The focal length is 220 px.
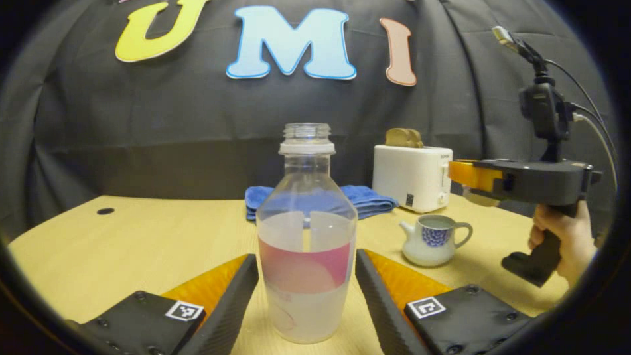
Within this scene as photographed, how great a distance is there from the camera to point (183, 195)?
515 millimetres

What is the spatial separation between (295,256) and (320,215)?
0.030 meters

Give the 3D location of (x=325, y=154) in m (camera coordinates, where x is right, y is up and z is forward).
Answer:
(0.006, 0.014, 0.120)

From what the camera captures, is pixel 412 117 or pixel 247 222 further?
pixel 412 117

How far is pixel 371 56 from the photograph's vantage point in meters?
0.560

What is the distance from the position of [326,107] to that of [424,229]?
1.443 ft

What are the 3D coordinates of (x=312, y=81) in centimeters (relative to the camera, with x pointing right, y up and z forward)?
(-0.6, 29.8, 53.0)

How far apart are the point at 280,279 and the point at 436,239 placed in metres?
0.228

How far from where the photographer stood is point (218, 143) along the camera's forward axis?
0.503 meters

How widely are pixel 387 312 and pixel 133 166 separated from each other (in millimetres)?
679

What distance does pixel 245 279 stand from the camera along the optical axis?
11.2 cm

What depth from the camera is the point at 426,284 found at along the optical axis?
0.091 metres

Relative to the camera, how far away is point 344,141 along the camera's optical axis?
58.6 centimetres

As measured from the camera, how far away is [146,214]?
1.302ft

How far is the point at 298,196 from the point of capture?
4.56 inches

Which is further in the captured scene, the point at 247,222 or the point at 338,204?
the point at 247,222

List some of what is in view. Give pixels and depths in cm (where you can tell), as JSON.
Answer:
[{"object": "water bottle", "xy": [307, 239]}, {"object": "teapot", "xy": [432, 240], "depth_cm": 24.7}]

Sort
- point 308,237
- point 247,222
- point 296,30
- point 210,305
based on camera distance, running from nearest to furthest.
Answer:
point 210,305 < point 308,237 < point 247,222 < point 296,30
